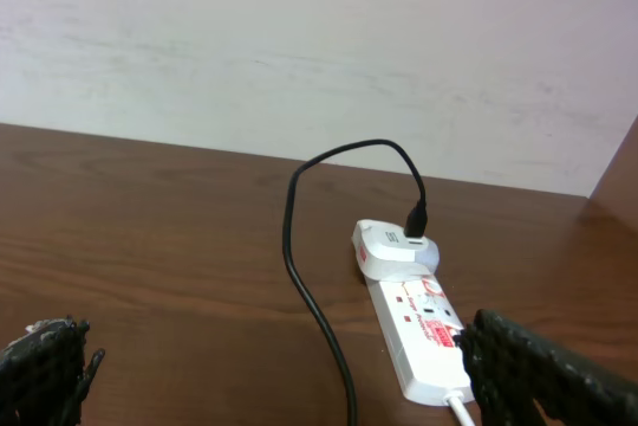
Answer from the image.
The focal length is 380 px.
Q1. how far do I still have to push forward to be even with the white adapter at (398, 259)
Report lengths in cm. Answer in a sentence.
A1. Ignoring sideways offset, the white adapter is ahead of the fingertips along the approach axis by 21.9 cm.

Q2. Operator question: is the white adapter to the gripper's left in this view?
A2. nope

